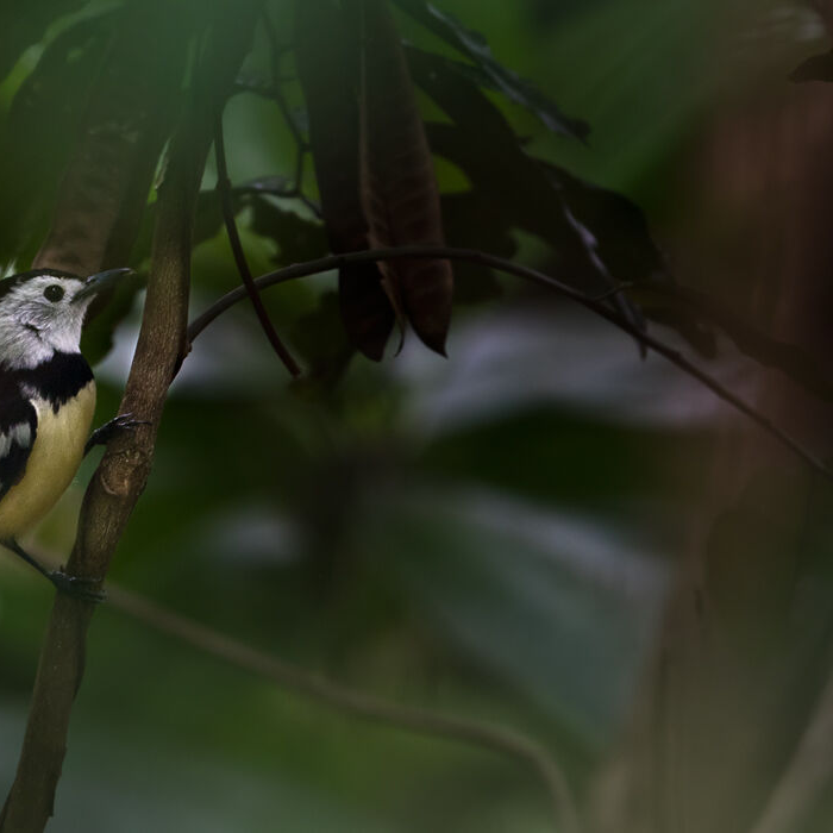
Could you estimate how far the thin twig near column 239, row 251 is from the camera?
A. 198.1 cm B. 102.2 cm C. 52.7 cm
C
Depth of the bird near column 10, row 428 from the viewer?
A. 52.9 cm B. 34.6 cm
A
